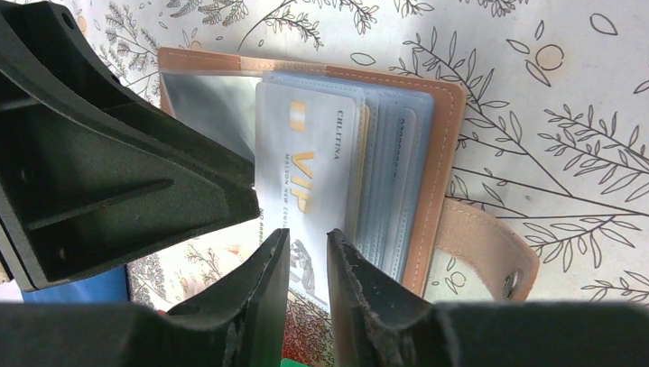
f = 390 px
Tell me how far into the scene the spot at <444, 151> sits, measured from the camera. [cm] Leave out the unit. 13.8
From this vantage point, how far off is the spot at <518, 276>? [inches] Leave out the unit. 4.9
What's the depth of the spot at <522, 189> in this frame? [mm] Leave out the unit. 131
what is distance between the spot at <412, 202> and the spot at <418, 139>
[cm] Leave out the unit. 2.4
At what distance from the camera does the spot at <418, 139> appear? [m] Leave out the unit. 0.135
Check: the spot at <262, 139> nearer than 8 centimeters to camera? no
